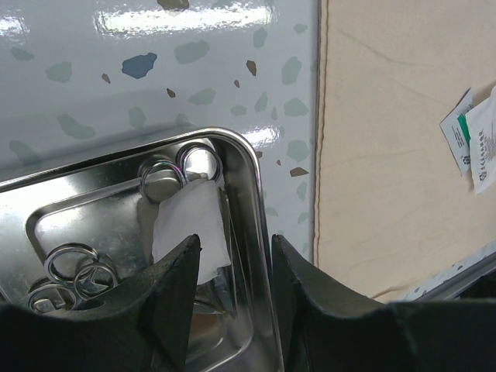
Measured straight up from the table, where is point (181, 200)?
20 mm
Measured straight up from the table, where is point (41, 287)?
0 mm
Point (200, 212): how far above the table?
16 mm
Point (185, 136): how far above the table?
43 mm
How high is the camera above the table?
183 mm
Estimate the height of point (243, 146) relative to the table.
44 mm
